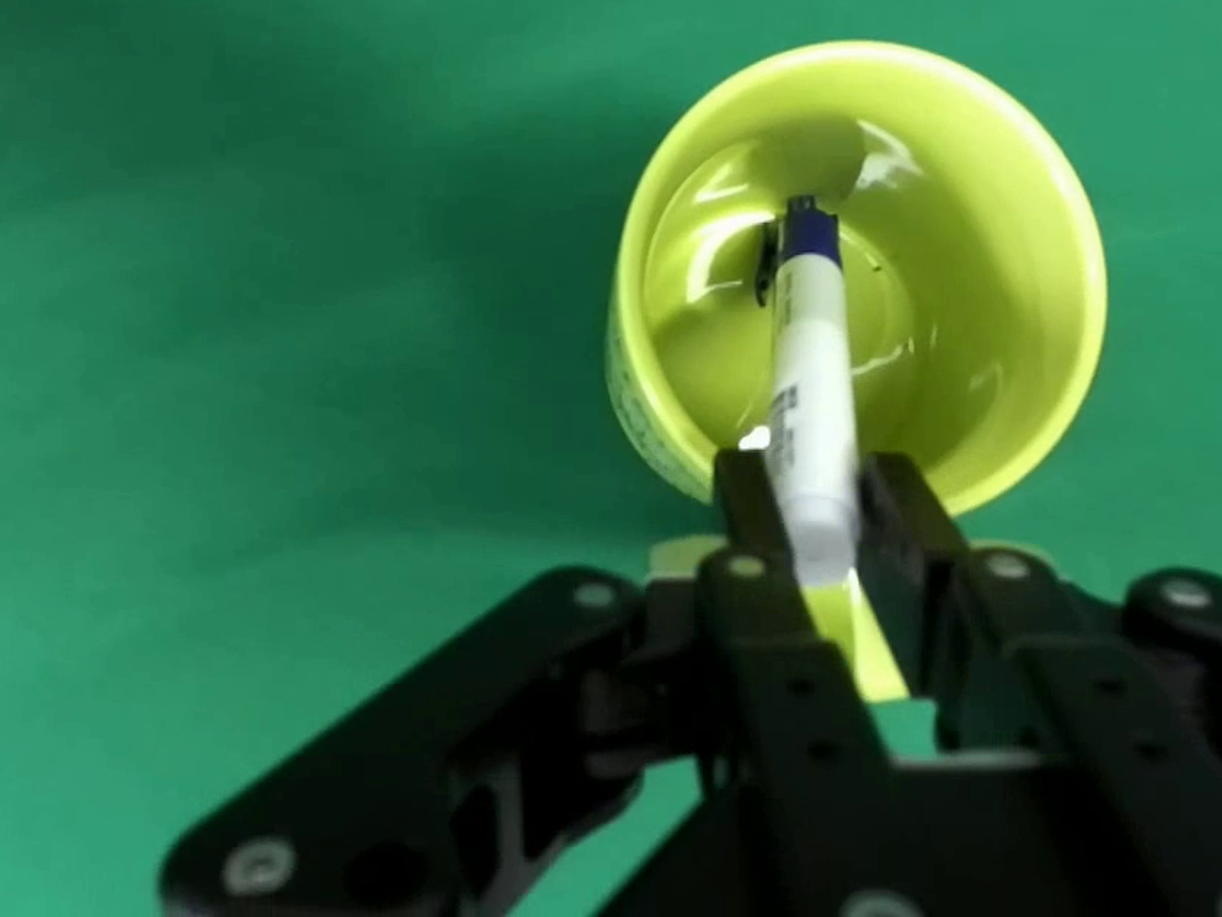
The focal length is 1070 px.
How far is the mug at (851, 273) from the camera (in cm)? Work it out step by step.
Real size ≈ 8.5 cm
Edge pixels: (617, 259), (1105, 290)
Size in pixels = √((1105 - 617)² + (290 - 259)²) = 489 px
Depth = focal length × real size / size in pixels = 1070 × 8.5 / 489 = 18.6 cm
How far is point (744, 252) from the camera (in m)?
0.27
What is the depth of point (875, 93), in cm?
19.6
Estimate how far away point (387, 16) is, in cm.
28.2
